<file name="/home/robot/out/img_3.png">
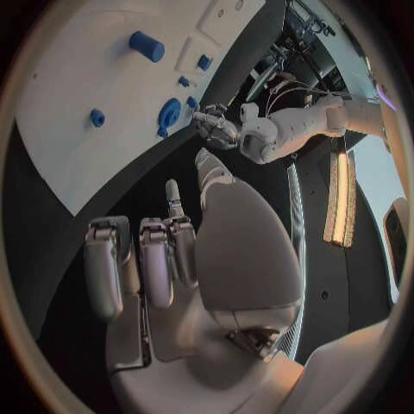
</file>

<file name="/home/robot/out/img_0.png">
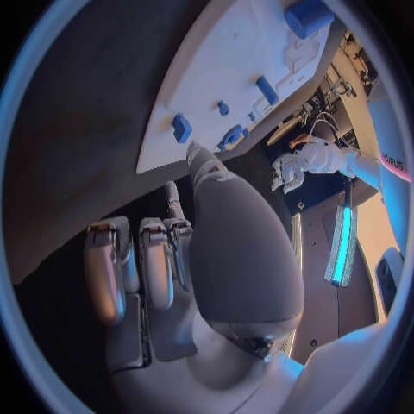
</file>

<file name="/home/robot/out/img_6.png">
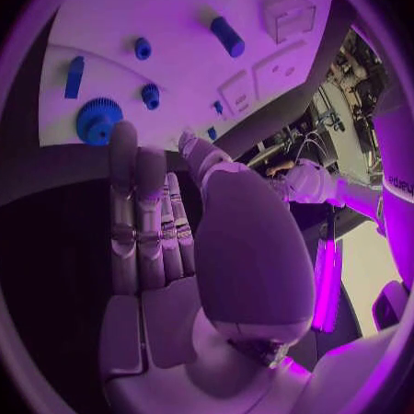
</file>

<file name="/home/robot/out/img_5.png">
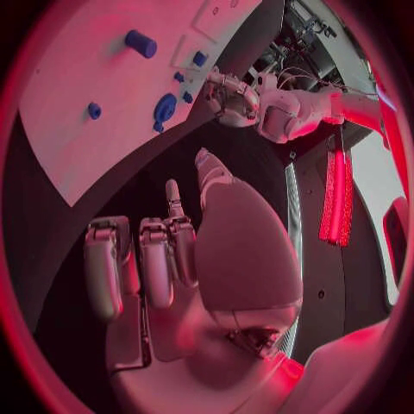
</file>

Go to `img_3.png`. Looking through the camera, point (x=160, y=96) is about 163 millimetres away.
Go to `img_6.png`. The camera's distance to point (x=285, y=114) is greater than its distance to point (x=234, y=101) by 184 millimetres.
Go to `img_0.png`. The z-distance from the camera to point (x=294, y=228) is 1968 millimetres.
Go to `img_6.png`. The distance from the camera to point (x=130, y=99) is 112 millimetres.
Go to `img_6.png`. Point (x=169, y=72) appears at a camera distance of 107 millimetres.
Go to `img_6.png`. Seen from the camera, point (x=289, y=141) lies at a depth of 1197 millimetres.
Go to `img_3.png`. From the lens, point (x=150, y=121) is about 191 millimetres away.
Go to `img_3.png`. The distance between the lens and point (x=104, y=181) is 173 millimetres.
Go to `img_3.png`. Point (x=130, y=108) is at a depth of 127 millimetres.
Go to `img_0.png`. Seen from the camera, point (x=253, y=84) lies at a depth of 125 millimetres.
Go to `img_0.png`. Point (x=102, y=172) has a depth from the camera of 117 millimetres.
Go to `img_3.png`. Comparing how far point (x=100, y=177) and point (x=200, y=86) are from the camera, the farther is point (x=200, y=86).
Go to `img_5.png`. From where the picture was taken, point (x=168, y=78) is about 162 millimetres away.
